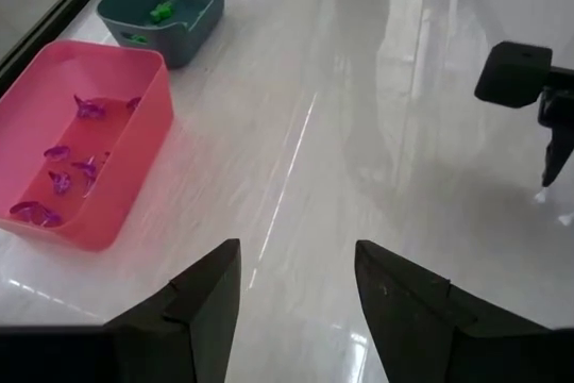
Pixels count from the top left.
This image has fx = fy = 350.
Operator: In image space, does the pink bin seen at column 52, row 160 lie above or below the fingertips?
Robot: Above
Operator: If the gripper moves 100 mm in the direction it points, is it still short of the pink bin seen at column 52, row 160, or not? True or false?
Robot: True
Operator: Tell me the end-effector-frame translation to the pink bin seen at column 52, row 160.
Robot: 223 mm to the left, 27 mm down, 230 mm forward
